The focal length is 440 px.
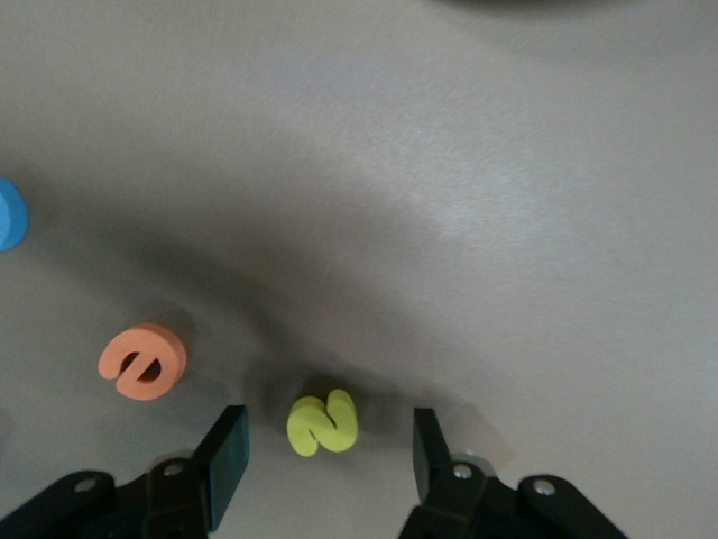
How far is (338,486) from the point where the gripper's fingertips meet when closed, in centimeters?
2.3

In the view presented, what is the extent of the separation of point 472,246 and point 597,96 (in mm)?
65

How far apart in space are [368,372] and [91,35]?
14.4cm

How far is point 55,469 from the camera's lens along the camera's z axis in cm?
15.9

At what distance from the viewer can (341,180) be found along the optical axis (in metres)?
0.15

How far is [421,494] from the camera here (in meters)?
0.13

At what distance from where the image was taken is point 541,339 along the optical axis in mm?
159

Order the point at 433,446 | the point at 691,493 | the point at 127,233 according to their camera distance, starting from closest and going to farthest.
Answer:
the point at 433,446, the point at 127,233, the point at 691,493

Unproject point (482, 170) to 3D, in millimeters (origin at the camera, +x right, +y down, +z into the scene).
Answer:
(41, -35, 148)

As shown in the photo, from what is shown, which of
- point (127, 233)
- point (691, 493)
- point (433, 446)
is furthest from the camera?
point (691, 493)

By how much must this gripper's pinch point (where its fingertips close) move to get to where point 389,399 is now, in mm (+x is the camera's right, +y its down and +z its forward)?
(21, -13, -4)

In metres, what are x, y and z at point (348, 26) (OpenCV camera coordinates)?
(-0.004, -0.079, 0.139)

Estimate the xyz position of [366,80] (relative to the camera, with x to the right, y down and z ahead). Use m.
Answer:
(0.001, -0.063, 0.142)

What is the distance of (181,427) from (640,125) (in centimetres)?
19.5

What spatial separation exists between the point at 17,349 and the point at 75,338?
21mm

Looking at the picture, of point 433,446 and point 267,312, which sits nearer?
point 433,446

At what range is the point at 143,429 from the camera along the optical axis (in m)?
0.16

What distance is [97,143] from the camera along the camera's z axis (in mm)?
142

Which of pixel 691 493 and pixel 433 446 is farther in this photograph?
pixel 691 493

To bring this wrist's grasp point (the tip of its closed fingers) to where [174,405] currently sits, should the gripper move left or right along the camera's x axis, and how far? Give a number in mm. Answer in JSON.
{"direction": "left", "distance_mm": 57}

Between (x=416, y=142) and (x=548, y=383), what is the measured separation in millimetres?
101

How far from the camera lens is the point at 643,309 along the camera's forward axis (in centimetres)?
15.8

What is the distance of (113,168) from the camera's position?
0.14 m

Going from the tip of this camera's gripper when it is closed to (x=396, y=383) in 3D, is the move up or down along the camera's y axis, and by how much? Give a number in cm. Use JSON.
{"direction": "up", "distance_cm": 1.9}

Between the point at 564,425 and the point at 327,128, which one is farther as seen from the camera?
the point at 564,425

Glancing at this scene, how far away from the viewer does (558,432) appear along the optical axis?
16.5 centimetres
